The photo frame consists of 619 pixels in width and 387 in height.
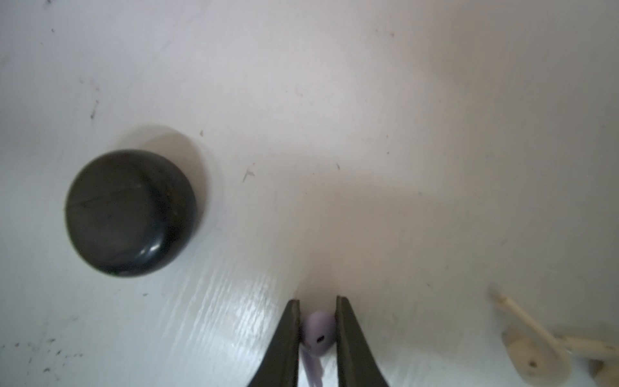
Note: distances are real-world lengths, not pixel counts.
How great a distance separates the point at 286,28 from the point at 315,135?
0.05 metres

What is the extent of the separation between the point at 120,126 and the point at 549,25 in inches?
7.81

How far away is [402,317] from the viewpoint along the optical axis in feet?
0.32

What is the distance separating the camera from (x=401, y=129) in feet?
0.32

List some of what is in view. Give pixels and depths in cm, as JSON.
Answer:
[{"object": "shut black case", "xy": [131, 213], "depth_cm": 8.3}]

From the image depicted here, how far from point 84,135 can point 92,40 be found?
0.137 ft

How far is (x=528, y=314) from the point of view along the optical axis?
9.0 cm

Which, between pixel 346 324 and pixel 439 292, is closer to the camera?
pixel 346 324

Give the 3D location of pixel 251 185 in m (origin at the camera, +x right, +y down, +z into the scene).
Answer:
(-0.030, -0.001, 0.099)

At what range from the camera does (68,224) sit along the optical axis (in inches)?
3.35

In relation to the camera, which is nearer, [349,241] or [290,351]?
[290,351]

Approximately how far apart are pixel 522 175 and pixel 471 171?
0.85 inches

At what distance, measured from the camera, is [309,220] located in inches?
3.89

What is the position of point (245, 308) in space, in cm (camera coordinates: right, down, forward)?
(-3.3, 5.2, 10.0)

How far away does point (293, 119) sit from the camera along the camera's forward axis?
0.10m

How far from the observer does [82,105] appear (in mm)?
103

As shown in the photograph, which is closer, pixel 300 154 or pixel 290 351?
pixel 290 351

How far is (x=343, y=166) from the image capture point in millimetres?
98
